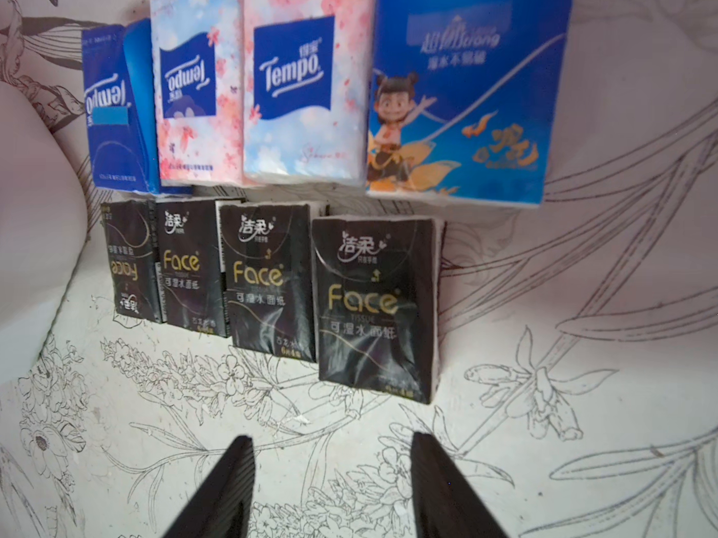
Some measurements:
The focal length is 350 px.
measured fingertip distance to the black Face packet at x=377, y=257	59 millimeters
